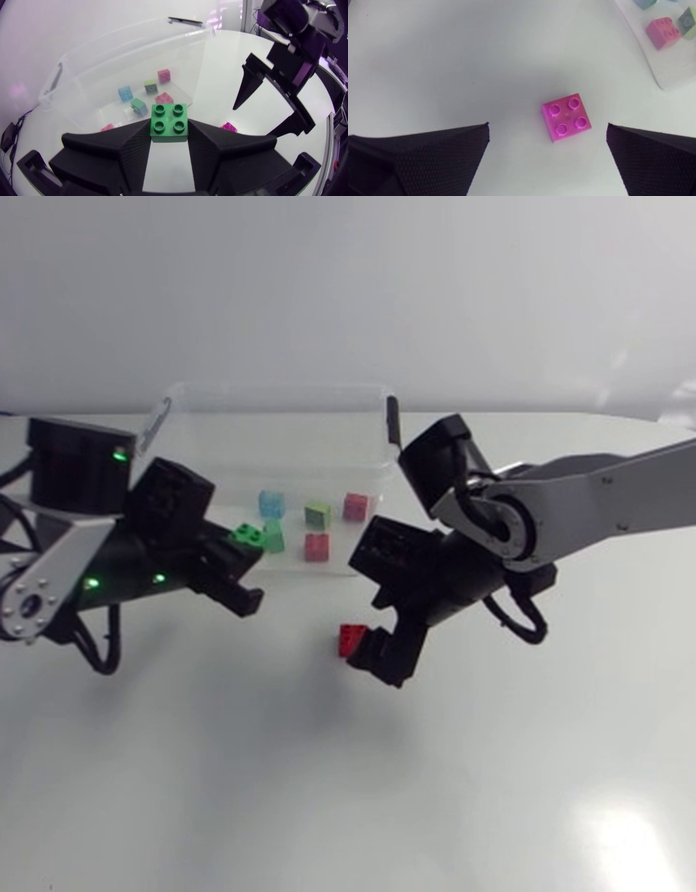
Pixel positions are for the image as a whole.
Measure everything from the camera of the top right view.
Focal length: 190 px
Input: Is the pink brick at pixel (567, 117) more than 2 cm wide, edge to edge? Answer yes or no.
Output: yes
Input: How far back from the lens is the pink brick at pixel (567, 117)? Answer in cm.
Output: about 14.8 cm
